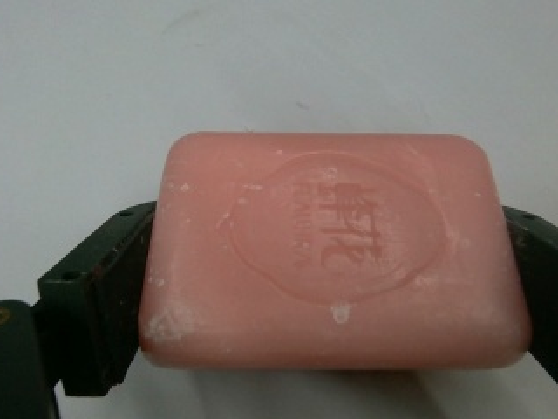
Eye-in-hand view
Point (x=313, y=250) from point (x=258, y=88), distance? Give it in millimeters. 94
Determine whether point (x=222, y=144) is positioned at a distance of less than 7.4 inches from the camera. Yep
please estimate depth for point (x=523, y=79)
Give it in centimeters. 14.9
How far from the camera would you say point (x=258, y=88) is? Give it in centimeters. 14.8
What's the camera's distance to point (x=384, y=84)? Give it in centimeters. 14.8
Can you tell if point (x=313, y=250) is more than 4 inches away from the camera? Nope
